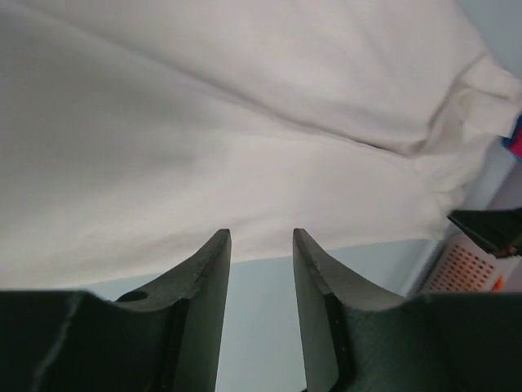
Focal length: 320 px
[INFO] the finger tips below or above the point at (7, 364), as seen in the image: above
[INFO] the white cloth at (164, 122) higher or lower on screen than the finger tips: higher
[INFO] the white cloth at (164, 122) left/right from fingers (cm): left 4
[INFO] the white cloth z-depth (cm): 15
